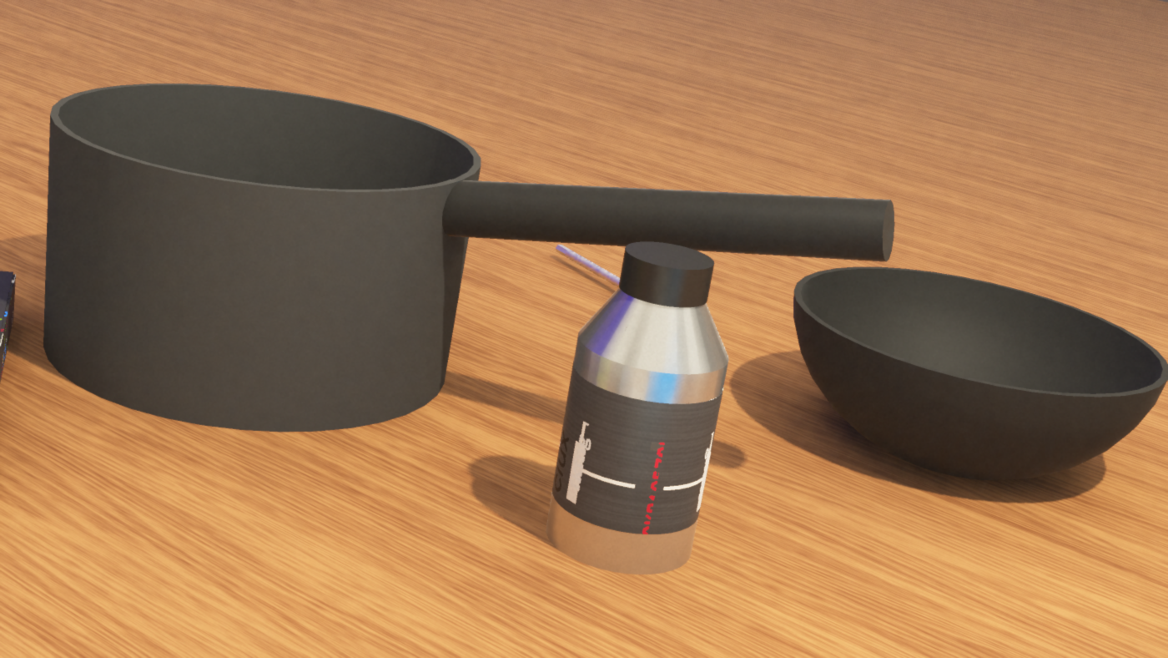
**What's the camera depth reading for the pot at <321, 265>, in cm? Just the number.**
61.1

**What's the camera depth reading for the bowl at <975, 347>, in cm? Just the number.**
78.2

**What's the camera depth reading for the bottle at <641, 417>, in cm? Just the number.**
54.5

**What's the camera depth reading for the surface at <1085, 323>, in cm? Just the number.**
75.9

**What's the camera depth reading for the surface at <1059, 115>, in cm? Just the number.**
170.2

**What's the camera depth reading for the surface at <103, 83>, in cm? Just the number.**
114.9

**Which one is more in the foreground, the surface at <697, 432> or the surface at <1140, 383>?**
surface at <697, 432>

